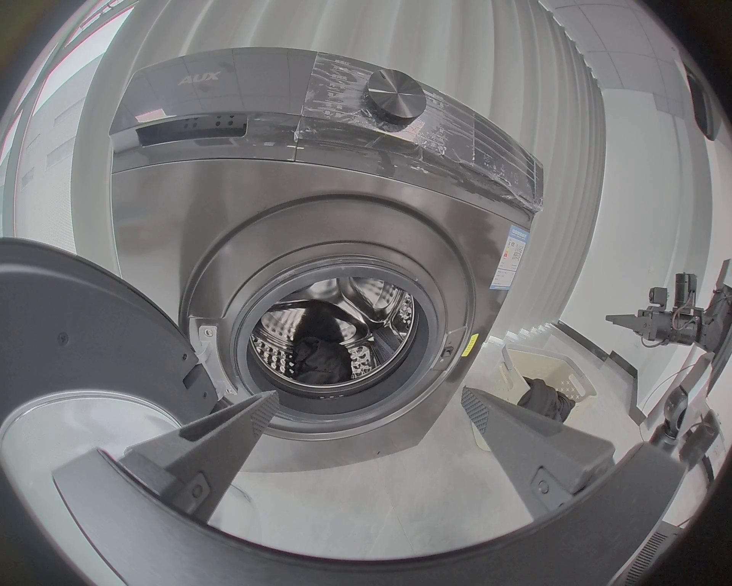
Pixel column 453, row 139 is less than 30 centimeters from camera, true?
yes

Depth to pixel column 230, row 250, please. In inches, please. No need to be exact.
7 inches

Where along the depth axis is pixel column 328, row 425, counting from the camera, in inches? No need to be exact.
14 inches

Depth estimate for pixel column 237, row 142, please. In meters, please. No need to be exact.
0.13 meters

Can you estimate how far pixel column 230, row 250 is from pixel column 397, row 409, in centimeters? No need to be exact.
42 centimeters

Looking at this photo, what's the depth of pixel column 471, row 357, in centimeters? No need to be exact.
37 centimeters

